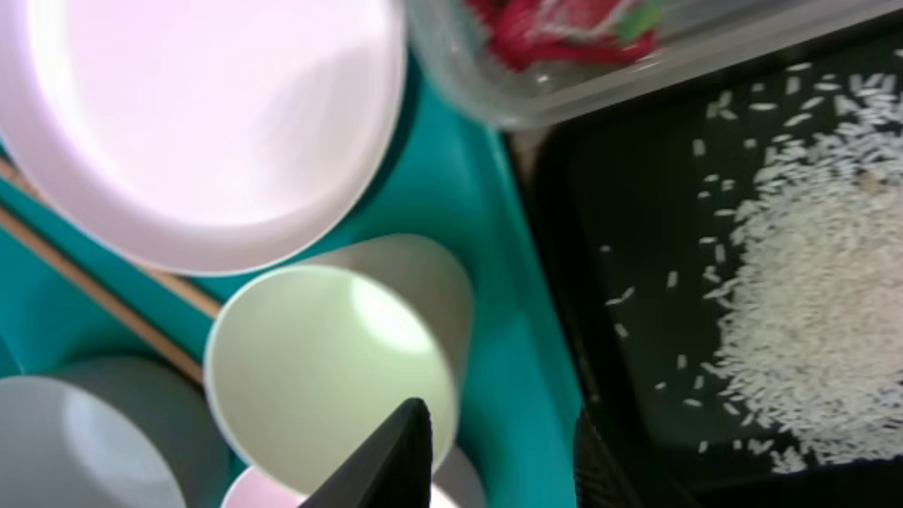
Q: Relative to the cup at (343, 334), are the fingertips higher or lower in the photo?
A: lower
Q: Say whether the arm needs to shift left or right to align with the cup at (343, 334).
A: left
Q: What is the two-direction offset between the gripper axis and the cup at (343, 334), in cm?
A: 6.1 cm to the left, 4.9 cm down
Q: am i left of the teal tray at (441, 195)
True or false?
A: false
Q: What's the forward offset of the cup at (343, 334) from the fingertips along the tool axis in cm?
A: ~9.8 cm
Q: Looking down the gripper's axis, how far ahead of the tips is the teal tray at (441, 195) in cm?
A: ~13.7 cm
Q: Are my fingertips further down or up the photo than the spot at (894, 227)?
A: down
